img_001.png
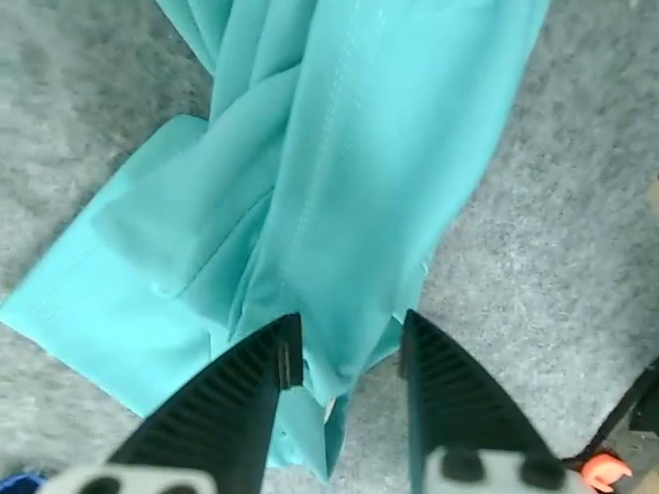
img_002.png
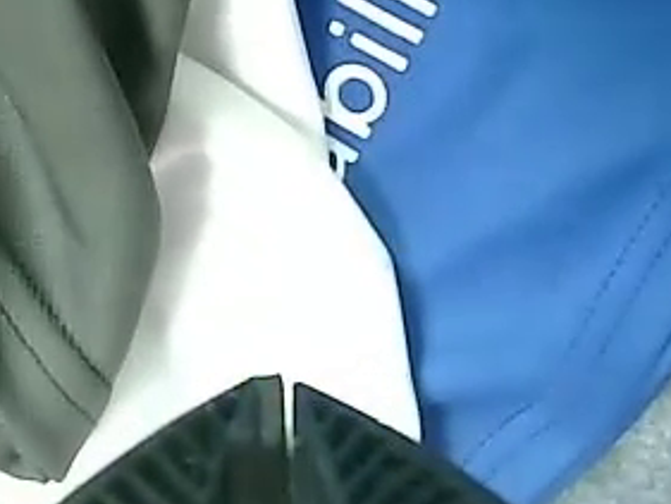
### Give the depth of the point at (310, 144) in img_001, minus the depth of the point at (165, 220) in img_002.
-7.5 cm

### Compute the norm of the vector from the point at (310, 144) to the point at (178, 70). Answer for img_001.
5.4 cm

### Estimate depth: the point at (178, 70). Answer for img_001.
15.3 cm

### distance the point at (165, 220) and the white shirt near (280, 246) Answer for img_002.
2.3 cm

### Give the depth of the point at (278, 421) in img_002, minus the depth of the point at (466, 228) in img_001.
-5.1 cm

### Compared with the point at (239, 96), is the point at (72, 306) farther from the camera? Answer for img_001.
Yes

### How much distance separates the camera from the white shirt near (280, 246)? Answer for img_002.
21.6 cm

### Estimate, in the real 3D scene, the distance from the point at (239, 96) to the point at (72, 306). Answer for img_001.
10.8 cm

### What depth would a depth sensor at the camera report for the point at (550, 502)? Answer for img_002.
23.2 cm

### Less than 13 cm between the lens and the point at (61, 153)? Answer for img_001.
No

